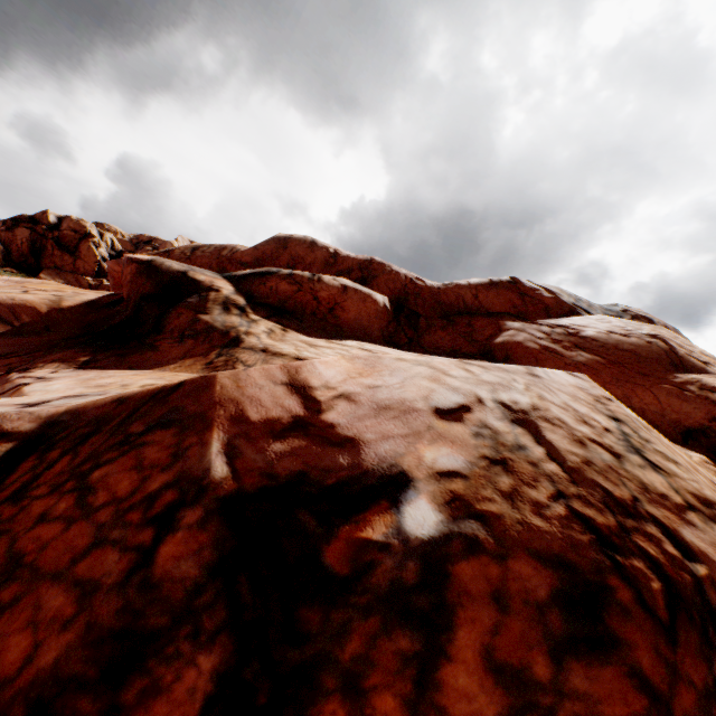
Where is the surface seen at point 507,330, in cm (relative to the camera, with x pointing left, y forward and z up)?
(-637, 1526, 117)

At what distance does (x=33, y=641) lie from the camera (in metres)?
2.49

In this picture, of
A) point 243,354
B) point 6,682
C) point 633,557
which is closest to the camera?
point 6,682

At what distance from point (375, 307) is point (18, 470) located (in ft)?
41.8

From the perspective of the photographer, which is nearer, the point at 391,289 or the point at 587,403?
the point at 587,403

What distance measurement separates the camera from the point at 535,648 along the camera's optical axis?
2.56 metres

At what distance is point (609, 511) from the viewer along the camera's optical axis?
3.34 m

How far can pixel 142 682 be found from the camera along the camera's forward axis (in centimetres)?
247

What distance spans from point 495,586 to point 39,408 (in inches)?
245

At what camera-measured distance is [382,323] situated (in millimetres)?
15727

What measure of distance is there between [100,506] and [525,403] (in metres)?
4.94

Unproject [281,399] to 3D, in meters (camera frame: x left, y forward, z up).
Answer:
(0.89, 4.18, -0.49)

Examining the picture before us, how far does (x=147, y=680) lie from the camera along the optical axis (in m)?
2.48

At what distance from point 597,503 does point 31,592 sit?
15.8 ft

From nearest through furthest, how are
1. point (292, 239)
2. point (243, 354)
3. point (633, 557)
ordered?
point (633, 557), point (243, 354), point (292, 239)

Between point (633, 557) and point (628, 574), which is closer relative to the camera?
point (628, 574)

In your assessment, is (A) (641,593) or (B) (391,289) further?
(B) (391,289)

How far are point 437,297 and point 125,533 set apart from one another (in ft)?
54.6

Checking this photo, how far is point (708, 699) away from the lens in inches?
101

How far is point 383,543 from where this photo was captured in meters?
2.74

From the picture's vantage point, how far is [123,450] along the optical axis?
3625 mm

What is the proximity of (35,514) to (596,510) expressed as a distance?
516 cm

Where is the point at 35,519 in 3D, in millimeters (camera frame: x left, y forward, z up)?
(2912, 3230, -1459)
